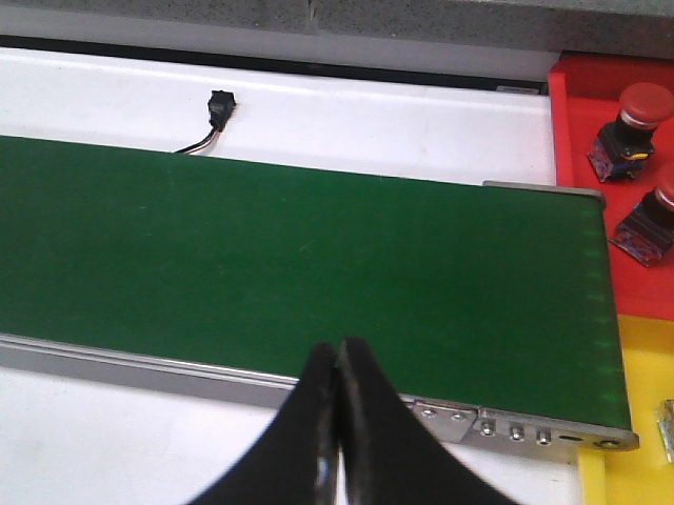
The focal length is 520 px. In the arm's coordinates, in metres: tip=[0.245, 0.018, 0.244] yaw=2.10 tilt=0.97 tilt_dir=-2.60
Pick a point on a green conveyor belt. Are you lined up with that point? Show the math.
Green conveyor belt: at (193, 258)
Spot straight below the gripper: (356, 503)
Offset right in the image: about -0.096 m
Offset up in the image: about 0.139 m
Image right, in the arm's axes = (cos(yaw), sin(yaw)) = (cos(2.10), sin(2.10)) = (-0.505, 0.863)
Image up, in the arm's axes = (-sin(yaw), cos(yaw)) = (-0.863, -0.505)
Move = offset right * image right + offset up * image up = -0.096 * (-0.505, 0.863) + 0.139 * (-0.863, -0.505) = (-0.071, -0.153) m
Target = tip + move = (0.245, 0.018) + (-0.071, -0.153) = (0.174, -0.135) m
Distance to move = sqrt((-0.071)^2 + (-0.153)^2) = 0.169 m
Lined up (within 0.02 m)? 0.169 >= 0.02, so no
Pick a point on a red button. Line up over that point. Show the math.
Red button: at (647, 102)
Spot straight below the gripper: (356, 503)
Offset right in the image: about 0.216 m
Offset up in the image: about 0.248 m
Image right, in the arm's axes = (cos(yaw), sin(yaw)) = (cos(2.10), sin(2.10)) = (-0.505, 0.863)
Image up, in the arm's axes = (-sin(yaw), cos(yaw)) = (-0.863, -0.505)
Move = offset right * image right + offset up * image up = 0.216 * (-0.505, 0.863) + 0.248 * (-0.863, -0.505) = (-0.323, 0.061) m
Target = tip + move = (0.245, 0.018) + (-0.323, 0.061) = (-0.078, 0.079) m
Distance to move = sqrt((-0.323)^2 + 0.061^2) = 0.329 m
Lined up already (within 0.02 m)? 0.329 >= 0.02, so no
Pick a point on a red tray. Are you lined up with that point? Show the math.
Red tray: at (586, 83)
Spot straight below the gripper: (356, 503)
Offset right in the image: about 0.217 m
Offset up in the image: about 0.338 m
Image right, in the arm's axes = (cos(yaw), sin(yaw)) = (cos(2.10), sin(2.10)) = (-0.505, 0.863)
Image up, in the arm's axes = (-sin(yaw), cos(yaw)) = (-0.863, -0.505)
Move = offset right * image right + offset up * image up = 0.217 * (-0.505, 0.863) + 0.338 * (-0.863, -0.505) = (-0.401, 0.017) m
Target = tip + move = (0.245, 0.018) + (-0.401, 0.017) = (-0.156, 0.035) m
Distance to move = sqrt((-0.401)^2 + 0.017^2) = 0.401 m
Lined up (within 0.02 m)? 0.401 >= 0.02, so no
